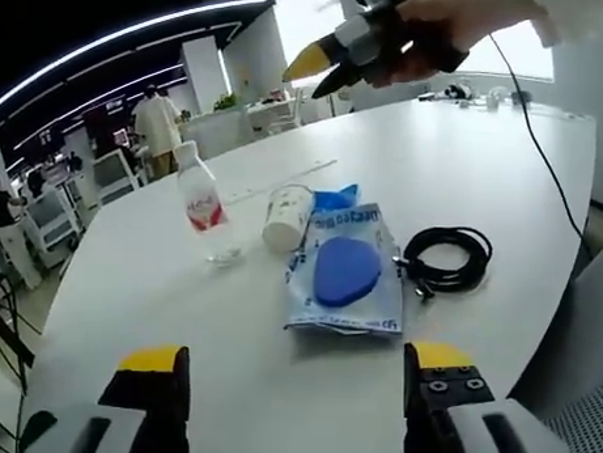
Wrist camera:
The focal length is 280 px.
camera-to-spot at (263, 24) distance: 4096 millimeters
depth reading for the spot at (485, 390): 63 millimeters
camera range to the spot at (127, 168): 2230 millimeters
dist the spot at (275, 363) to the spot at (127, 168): 2678 millimeters
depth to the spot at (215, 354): 247 millimeters
